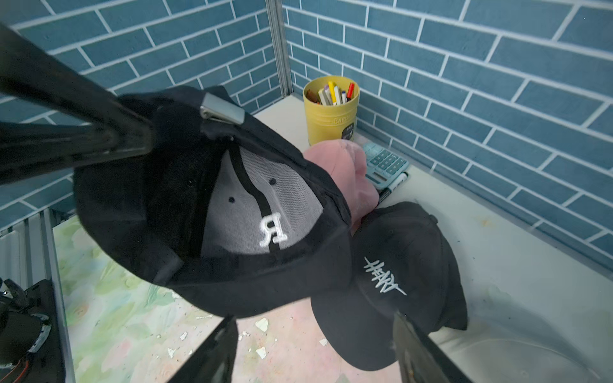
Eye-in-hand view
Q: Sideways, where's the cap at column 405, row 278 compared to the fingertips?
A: 0.145 meters right
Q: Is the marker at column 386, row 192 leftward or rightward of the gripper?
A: right
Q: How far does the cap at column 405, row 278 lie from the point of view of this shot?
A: roughly 0.329 meters
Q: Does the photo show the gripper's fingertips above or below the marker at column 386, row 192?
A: below
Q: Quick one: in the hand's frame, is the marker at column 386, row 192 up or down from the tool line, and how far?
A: 0.112 meters down
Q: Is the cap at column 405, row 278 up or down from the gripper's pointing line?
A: down
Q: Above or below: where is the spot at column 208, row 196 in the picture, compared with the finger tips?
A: above
